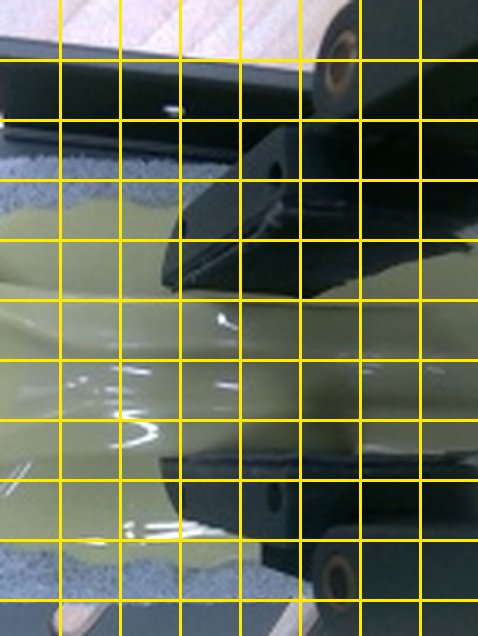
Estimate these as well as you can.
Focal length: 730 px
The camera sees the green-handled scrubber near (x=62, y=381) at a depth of nine centimetres.
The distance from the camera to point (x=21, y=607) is fourteen centimetres.
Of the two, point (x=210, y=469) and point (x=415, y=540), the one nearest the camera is point (x=415, y=540).
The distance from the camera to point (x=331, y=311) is ten centimetres.
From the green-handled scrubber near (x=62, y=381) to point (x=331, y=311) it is four centimetres.
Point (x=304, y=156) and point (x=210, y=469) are four centimetres apart.
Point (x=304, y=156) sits eight centimetres from the camera.
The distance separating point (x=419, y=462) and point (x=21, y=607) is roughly ten centimetres.
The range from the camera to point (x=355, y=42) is seven centimetres.
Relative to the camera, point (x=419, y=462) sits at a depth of eight centimetres.
